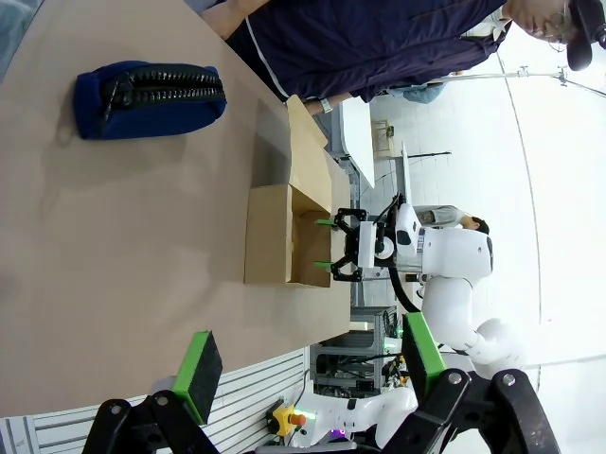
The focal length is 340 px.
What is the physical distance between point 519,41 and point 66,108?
563.6 cm

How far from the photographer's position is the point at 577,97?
11.163 ft

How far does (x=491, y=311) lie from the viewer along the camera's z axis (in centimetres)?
362.1

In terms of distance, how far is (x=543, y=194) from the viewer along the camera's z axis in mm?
3561

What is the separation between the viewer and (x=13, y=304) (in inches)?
9.17

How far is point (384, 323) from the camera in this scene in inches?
104.76

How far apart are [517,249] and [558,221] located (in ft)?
2.192

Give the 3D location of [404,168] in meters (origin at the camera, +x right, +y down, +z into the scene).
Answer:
(1.218, -0.765, 3.969)

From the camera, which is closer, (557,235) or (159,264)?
(159,264)

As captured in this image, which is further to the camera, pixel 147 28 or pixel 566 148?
pixel 566 148

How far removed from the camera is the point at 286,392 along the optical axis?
1.012m

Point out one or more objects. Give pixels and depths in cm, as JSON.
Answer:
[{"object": "flap lid", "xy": [308, 152], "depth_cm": 73.8}]

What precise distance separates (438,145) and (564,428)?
4.111 metres

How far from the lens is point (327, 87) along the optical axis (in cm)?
83.0

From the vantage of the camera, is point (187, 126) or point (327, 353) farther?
point (327, 353)

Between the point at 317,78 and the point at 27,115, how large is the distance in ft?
2.313

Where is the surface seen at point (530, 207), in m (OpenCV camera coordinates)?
(2.823, -0.307, 3.615)

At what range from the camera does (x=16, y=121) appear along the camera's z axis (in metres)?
0.236
